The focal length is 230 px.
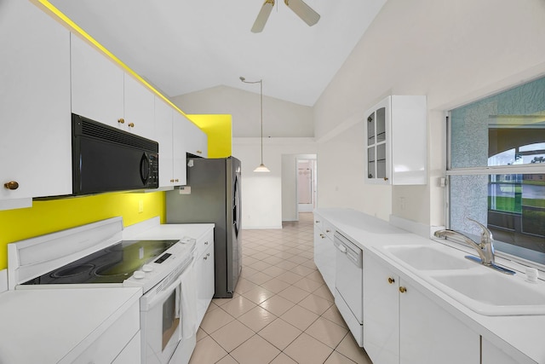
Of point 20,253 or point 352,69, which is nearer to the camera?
point 20,253

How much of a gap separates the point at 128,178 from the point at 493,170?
2.23m

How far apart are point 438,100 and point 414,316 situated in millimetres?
1498

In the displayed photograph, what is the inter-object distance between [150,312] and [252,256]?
9.78 ft

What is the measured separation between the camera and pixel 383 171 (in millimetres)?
1955

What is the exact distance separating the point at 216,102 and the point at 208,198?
4139mm

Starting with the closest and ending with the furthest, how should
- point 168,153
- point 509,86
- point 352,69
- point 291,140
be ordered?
point 509,86
point 168,153
point 352,69
point 291,140

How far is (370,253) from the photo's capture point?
1.53 m

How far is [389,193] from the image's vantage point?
12.3 ft

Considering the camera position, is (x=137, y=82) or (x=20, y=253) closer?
(x=20, y=253)

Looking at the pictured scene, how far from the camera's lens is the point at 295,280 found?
10.1ft

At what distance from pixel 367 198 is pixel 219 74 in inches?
165

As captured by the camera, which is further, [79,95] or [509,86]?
[509,86]

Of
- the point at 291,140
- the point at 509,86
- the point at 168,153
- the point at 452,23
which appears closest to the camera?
the point at 509,86

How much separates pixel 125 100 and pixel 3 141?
0.80 m

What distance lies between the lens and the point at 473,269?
1228 mm

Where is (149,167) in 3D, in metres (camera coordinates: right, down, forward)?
(-0.89, -0.10, 1.63)

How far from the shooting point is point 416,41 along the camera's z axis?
1880mm

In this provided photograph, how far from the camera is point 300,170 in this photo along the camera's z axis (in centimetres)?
898

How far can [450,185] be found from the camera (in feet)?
5.83

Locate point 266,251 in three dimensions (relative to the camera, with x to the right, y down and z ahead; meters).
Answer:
(-0.12, 1.31, 4.29)

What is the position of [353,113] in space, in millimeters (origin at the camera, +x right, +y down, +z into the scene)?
(1191, -997, 3303)

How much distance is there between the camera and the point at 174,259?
4.78 ft
